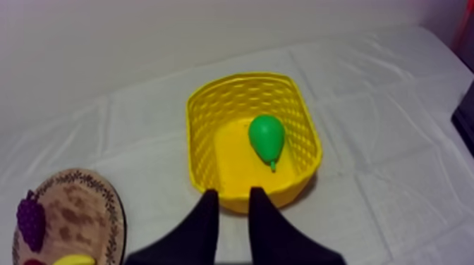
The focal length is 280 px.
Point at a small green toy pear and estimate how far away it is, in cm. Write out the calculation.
Pixel: (266, 137)
Edge pixels: (259, 157), (273, 116)
Size in the image = √((273 - 259)² + (157 - 116)²) = 43 px
True size ≈ 7.1 cm
Distance from the camera = focal length × true size / size in the image = 280 × 7.1 / 43 = 46.2 cm
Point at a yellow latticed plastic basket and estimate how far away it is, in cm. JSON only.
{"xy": [204, 134], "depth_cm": 46.3}
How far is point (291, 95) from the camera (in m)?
0.444
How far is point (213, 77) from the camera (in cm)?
60.3
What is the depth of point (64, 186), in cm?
47.3
